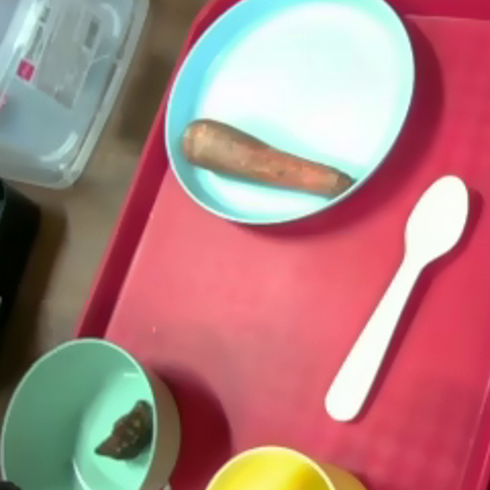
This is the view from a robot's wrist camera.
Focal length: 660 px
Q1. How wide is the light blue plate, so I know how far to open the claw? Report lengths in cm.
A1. 18.4 cm

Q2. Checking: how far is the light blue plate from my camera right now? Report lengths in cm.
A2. 47.2 cm

